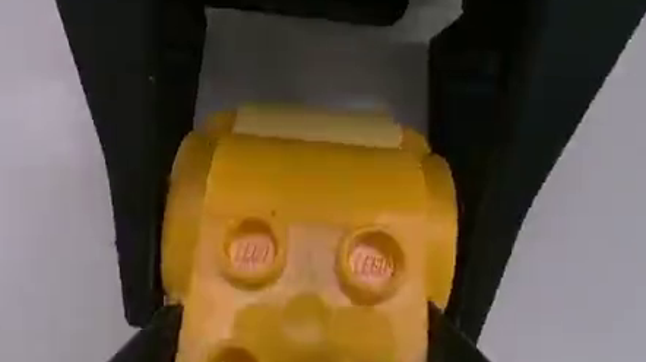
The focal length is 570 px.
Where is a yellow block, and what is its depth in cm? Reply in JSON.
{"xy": [312, 235], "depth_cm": 7.9}
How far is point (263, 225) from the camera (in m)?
0.079
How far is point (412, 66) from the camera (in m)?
0.159
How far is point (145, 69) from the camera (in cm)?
9.5
